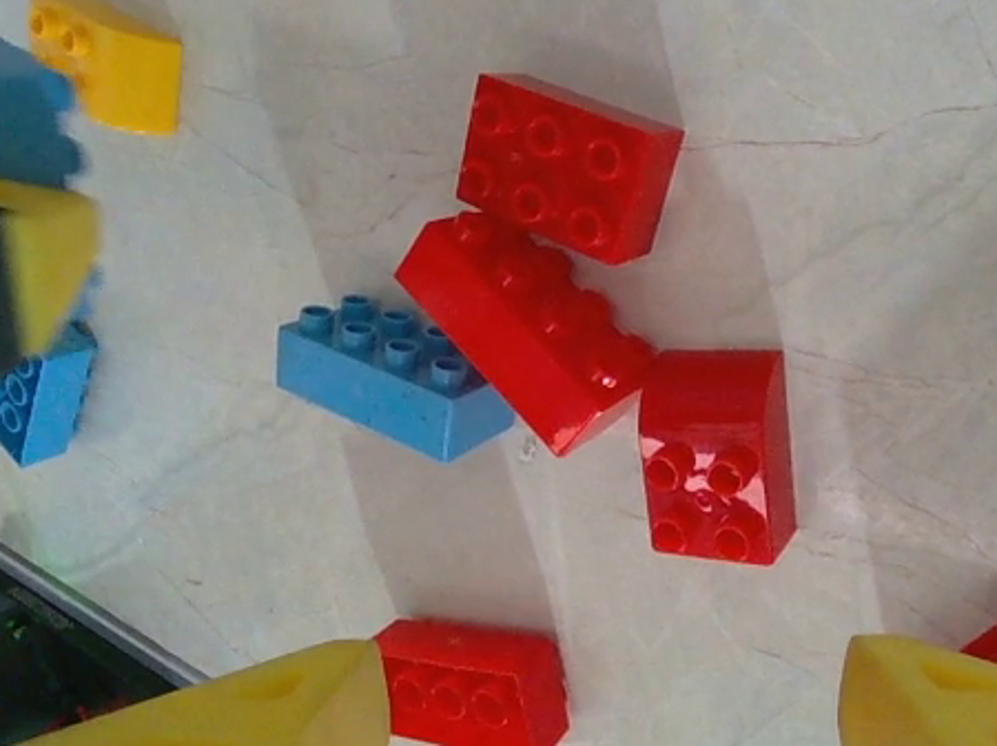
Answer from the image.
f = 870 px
toward the blue lego at column 388, row 373, the camera-relative depth direction for the blue brick at column 34, row 406: closer
Distance to the camera of the red lego at column 566, row 164, compared with the blue brick at column 34, row 406: closer.
Moving the blue lego at column 388, row 373 over to the red lego at column 566, row 164 requires a horizontal shift in the frame to the right.
